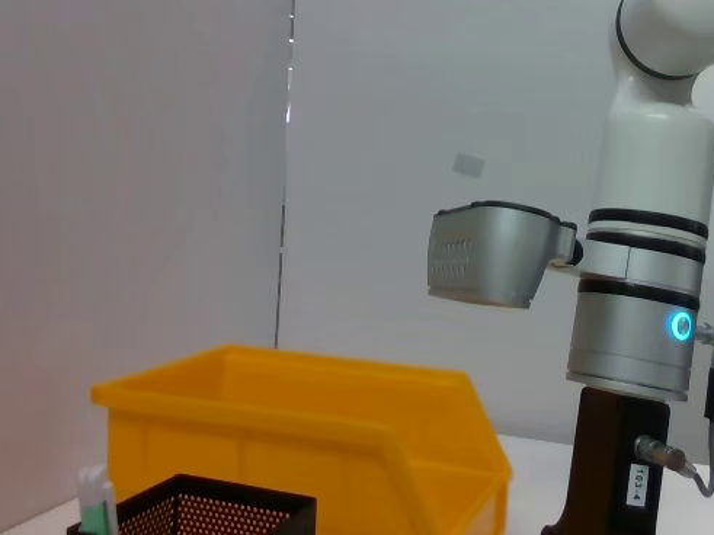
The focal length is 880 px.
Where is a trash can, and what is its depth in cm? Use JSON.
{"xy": [290, 417], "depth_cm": 46.9}
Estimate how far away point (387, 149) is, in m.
0.911
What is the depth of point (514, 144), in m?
0.878
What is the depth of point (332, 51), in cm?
92.5
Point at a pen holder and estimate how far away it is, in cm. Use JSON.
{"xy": [202, 508], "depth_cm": 40.0}
